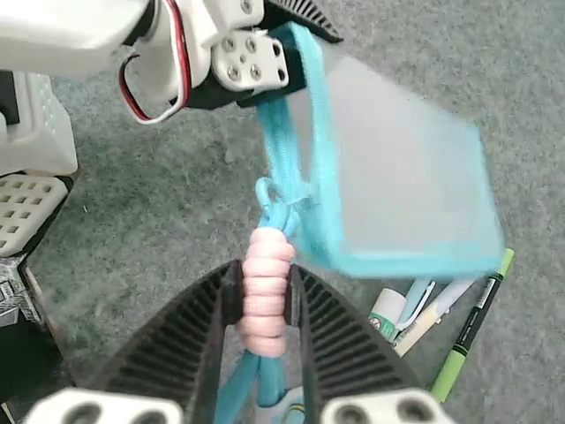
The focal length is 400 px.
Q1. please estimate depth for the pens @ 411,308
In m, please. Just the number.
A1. 0.305

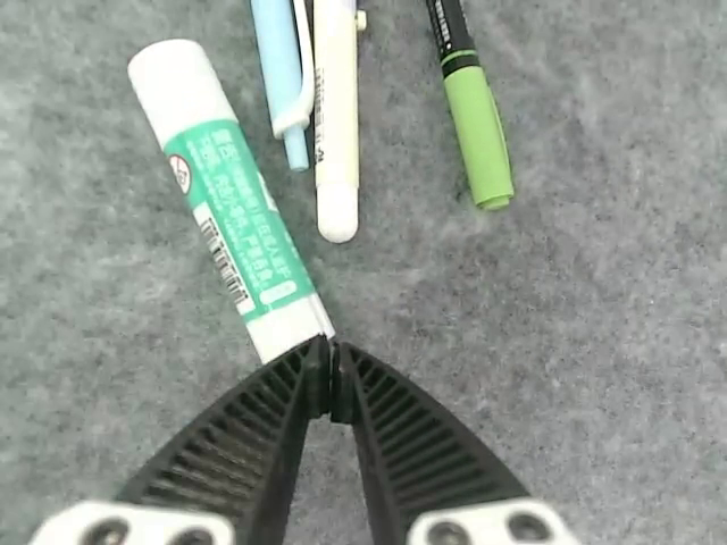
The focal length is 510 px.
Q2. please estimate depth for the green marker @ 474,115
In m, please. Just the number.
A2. 0.148

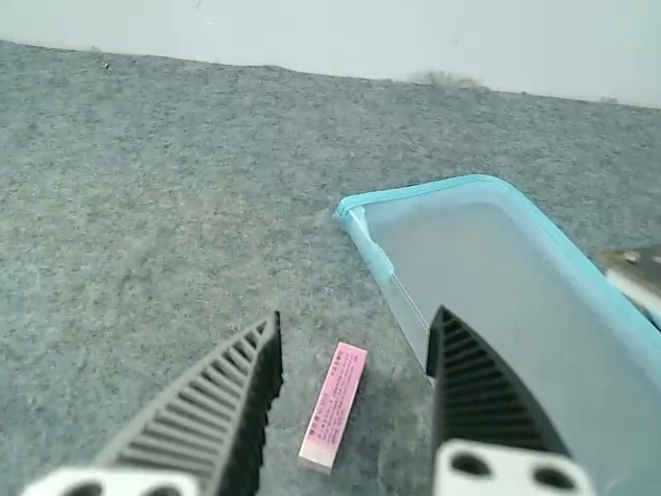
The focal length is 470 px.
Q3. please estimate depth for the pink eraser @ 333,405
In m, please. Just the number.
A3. 0.207

